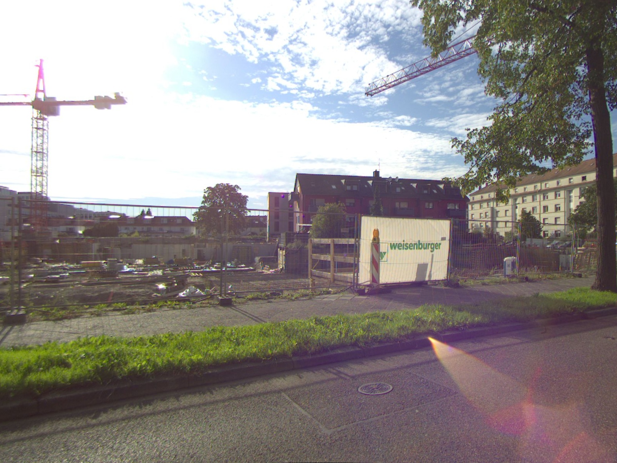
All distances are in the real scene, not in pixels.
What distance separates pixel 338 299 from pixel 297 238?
40.4 m

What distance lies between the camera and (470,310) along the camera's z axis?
709 centimetres

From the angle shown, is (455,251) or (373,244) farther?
(455,251)

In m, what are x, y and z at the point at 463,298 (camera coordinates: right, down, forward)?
(3.65, 1.51, 8.78)

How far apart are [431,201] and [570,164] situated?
210ft

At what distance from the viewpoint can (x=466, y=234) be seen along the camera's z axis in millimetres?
64261

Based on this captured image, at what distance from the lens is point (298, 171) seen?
242 ft

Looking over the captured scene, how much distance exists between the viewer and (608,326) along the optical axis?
673cm

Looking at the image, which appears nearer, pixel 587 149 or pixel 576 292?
pixel 576 292

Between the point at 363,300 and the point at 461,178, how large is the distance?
14.9 ft

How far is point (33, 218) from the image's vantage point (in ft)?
251

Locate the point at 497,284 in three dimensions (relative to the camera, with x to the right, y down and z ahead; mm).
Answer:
(5795, 1557, 11362)

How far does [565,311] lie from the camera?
298 inches

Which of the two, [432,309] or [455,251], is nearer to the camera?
[432,309]

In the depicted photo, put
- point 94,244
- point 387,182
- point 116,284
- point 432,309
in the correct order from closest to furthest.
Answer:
point 432,309
point 116,284
point 94,244
point 387,182

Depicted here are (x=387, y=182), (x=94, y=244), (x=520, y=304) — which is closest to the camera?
(x=520, y=304)

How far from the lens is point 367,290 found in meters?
9.63

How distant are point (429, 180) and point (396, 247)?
240 ft

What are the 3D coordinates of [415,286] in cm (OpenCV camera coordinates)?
(302, 148, 1055)

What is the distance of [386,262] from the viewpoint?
33.7 feet

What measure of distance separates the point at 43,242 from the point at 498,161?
8219cm

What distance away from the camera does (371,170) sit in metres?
77.4

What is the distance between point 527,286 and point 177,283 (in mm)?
24084
